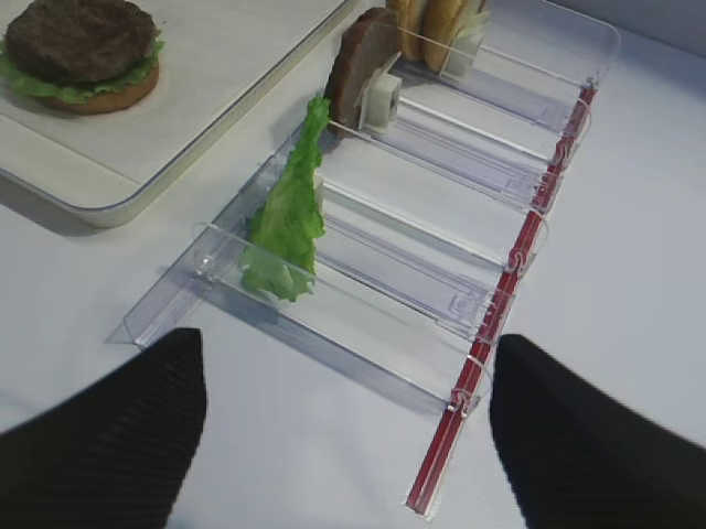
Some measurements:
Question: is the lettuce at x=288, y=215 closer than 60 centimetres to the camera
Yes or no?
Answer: yes

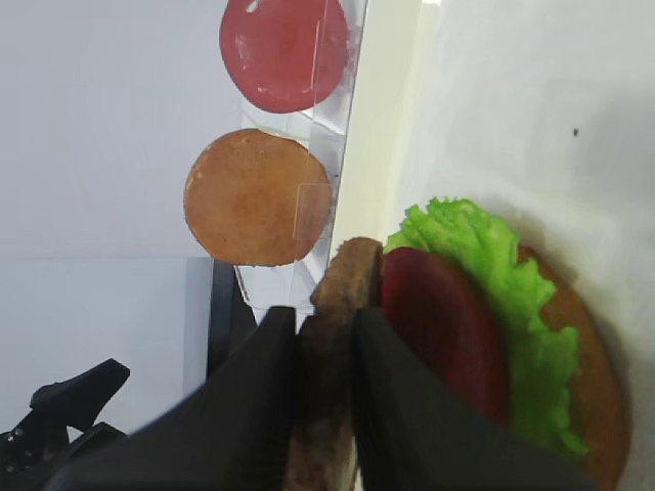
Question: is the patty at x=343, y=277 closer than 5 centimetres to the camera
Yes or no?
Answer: no

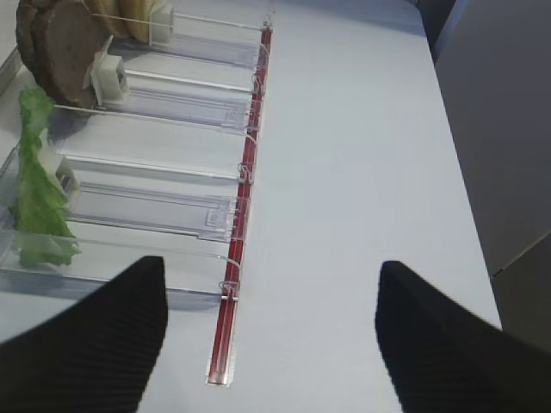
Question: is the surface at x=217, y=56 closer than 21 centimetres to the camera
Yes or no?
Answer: no

